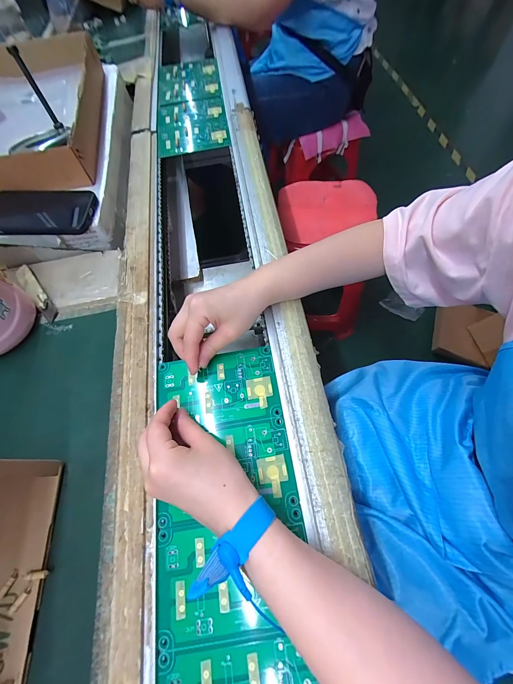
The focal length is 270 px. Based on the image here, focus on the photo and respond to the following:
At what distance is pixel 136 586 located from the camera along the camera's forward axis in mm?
233

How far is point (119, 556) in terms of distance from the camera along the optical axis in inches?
9.51

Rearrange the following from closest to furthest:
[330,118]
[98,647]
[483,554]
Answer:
[98,647] < [483,554] < [330,118]

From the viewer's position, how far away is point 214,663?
0.714 feet

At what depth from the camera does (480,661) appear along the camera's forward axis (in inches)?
12.13

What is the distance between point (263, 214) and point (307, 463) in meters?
0.340

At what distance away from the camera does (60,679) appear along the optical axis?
219 millimetres

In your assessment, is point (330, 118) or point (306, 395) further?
point (330, 118)

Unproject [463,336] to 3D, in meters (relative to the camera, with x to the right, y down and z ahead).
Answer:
(0.708, -0.019, 0.927)

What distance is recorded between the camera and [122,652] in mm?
214

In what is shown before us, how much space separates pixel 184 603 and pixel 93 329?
297 millimetres

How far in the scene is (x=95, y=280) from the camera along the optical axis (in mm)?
376

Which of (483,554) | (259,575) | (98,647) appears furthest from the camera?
(483,554)

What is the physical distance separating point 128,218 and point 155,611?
47.4 centimetres

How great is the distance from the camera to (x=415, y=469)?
378 millimetres

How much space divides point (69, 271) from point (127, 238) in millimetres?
92

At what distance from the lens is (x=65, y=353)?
1.078 ft

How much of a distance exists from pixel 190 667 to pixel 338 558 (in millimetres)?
146

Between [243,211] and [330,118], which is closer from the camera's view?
[243,211]

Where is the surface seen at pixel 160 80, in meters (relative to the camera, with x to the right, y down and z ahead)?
(-0.217, -0.590, 0.613)

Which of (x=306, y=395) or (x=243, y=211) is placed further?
(x=243, y=211)

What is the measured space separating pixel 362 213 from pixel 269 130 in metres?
0.486

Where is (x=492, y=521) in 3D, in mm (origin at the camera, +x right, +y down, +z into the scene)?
(259, 197, 297)
